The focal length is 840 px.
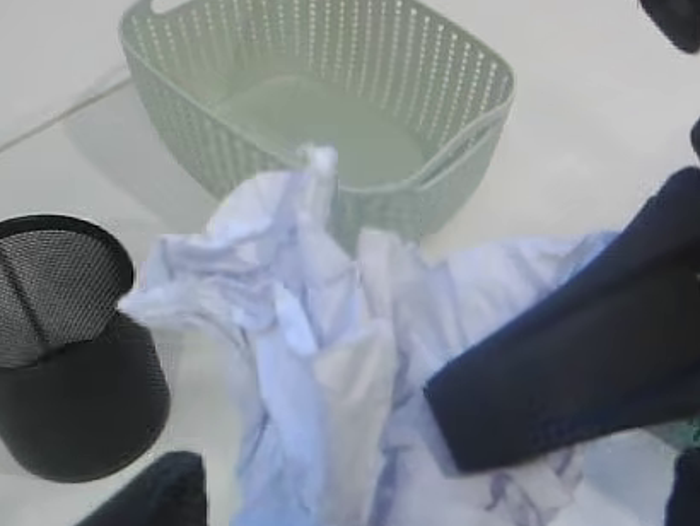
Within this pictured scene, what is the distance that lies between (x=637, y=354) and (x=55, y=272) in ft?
1.027

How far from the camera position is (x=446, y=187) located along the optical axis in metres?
0.457

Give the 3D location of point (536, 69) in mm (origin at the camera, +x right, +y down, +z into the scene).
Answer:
(140, -145, 624)

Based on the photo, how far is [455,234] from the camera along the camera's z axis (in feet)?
1.700

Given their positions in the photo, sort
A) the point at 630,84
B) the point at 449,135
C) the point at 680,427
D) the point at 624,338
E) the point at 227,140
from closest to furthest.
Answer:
the point at 624,338 < the point at 680,427 < the point at 227,140 < the point at 449,135 < the point at 630,84

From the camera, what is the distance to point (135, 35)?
50.8cm

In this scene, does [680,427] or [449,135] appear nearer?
[680,427]

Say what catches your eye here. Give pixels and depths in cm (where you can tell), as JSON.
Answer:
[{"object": "paper", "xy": [318, 419]}, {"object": "green basket", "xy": [318, 94], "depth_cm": 59.5}, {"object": "pen holder", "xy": [36, 342], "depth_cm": 43.7}]

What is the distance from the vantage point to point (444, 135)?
547mm

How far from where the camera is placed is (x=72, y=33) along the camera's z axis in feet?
2.062

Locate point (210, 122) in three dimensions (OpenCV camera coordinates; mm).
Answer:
(-73, -74, 455)

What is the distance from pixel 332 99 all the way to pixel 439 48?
98mm

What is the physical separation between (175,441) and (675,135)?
394 millimetres

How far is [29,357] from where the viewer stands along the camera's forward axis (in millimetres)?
439

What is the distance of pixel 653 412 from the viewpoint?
16.8 cm

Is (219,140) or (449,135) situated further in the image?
(449,135)

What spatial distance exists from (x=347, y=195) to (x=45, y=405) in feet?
0.540

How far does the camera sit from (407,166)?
21.74 inches
